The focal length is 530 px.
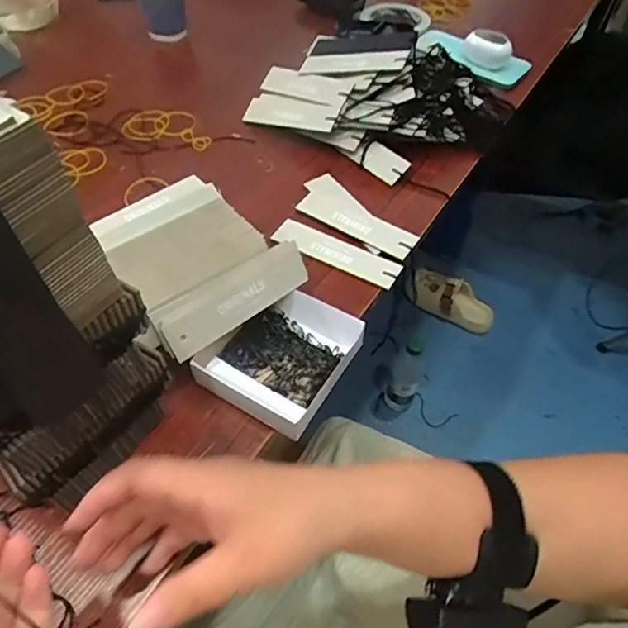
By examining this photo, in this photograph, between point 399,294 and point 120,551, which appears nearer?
point 120,551

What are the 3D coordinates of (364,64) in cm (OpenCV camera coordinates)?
(5.6, -27.7, 58.6)

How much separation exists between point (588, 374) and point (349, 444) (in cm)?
93.2

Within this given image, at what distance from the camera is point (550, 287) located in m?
1.394

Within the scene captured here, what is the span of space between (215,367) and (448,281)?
107.8 cm

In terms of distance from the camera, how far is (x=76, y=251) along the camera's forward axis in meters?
0.249

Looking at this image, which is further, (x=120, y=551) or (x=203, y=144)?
(x=203, y=144)

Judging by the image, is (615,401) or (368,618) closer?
(368,618)

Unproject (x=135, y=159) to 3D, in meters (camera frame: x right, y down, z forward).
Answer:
(-0.202, -0.175, 0.596)

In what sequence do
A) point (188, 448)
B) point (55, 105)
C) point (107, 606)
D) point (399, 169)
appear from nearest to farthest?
point (107, 606)
point (188, 448)
point (399, 169)
point (55, 105)

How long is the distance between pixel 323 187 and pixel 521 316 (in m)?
1.004

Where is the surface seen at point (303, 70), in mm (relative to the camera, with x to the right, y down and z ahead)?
(-12, -292, 634)

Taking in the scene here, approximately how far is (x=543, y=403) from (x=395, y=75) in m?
1.000

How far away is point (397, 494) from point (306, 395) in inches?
5.71

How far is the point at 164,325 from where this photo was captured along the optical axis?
38.3 centimetres

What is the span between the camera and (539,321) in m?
1.382

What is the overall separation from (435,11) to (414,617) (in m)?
0.917

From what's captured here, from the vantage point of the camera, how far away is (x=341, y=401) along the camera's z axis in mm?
1272

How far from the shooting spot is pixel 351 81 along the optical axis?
0.591 metres

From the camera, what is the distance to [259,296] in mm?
422

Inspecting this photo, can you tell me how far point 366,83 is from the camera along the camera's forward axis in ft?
1.928

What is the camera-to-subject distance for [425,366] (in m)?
1.316

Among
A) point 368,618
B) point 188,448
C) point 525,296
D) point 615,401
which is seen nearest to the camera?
point 188,448
